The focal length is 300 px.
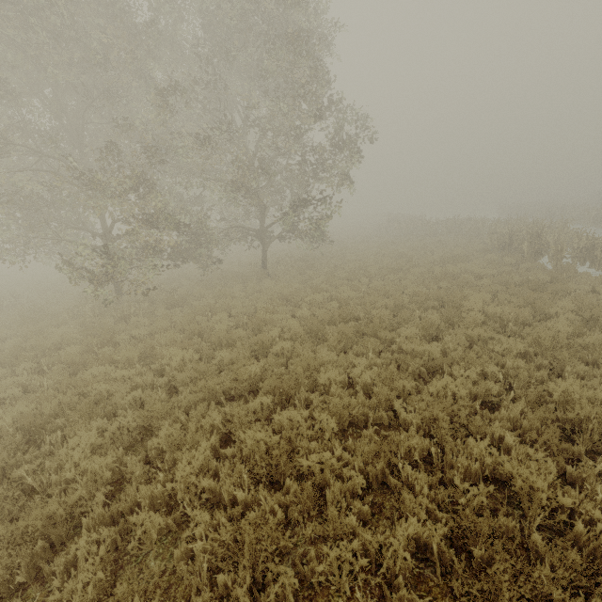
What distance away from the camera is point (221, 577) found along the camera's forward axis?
3174mm

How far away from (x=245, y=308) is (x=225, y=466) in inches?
306

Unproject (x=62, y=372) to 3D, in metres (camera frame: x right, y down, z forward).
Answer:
(-6.08, 1.81, 7.68)

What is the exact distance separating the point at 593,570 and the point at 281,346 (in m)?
6.43

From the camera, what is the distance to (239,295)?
13.3 meters

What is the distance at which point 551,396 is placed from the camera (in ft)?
18.4

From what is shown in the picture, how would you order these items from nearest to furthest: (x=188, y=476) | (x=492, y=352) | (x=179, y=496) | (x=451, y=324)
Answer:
(x=179, y=496) < (x=188, y=476) < (x=492, y=352) < (x=451, y=324)

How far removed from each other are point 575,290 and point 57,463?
1546 centimetres

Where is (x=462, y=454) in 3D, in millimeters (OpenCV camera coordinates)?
(2330, 2221, 4348)

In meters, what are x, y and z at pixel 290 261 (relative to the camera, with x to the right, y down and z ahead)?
(-0.69, -2.50, 19.30)

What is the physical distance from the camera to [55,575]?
3434 mm

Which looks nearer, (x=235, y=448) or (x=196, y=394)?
(x=235, y=448)

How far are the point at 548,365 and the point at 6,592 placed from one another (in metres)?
9.17

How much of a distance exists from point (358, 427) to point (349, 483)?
154 centimetres

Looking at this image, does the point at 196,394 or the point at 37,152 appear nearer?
the point at 196,394

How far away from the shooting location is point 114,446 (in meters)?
5.07

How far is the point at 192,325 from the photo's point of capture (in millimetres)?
9312

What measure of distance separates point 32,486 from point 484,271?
15305mm

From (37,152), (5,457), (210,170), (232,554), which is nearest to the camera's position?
(232,554)

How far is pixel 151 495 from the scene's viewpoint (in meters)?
4.11

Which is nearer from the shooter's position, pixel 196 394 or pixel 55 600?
pixel 55 600

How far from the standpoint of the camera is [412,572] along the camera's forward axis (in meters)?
3.26

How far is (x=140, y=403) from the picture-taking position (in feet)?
21.4
